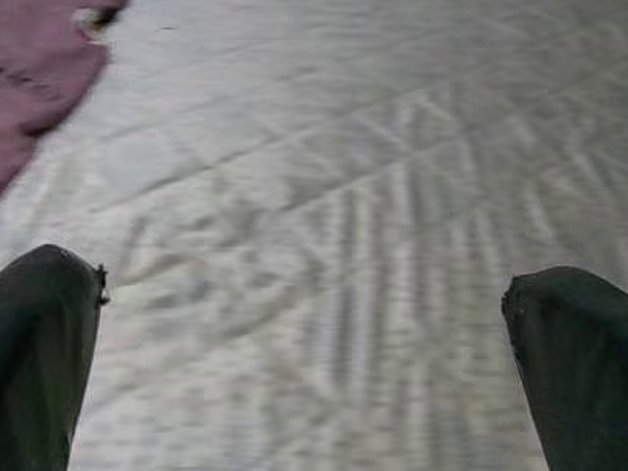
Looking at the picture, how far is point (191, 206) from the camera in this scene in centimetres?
58.2

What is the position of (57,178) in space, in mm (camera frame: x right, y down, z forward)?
(-248, -55, 586)

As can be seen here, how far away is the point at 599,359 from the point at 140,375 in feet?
1.336

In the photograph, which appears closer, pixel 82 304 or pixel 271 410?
pixel 82 304

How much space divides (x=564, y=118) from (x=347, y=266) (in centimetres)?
39.2

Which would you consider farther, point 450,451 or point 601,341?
point 450,451

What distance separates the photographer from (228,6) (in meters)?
0.892

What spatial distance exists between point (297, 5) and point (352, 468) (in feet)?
2.320

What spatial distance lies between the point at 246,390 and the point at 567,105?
1.897 feet

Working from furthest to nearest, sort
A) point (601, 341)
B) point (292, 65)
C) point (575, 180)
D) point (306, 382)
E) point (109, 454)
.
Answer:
point (292, 65), point (575, 180), point (306, 382), point (109, 454), point (601, 341)

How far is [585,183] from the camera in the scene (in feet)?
2.263

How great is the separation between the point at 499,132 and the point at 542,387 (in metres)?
0.683

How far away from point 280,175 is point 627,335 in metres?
0.562

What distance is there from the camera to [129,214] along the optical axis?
0.564 metres

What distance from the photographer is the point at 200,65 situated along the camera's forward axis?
76.8 centimetres

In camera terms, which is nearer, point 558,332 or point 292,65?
point 558,332

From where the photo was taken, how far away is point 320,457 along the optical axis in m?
0.416

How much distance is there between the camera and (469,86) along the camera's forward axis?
810 millimetres

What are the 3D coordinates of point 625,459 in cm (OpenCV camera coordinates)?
(3.6, 2.6, 7.5)

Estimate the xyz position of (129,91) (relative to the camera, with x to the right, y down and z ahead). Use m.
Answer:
(-0.213, -0.166, 0.708)

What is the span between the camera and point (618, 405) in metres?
0.076

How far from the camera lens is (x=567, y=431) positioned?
0.089m

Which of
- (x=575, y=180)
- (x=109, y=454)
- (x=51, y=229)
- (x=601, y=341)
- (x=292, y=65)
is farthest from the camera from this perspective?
(x=292, y=65)
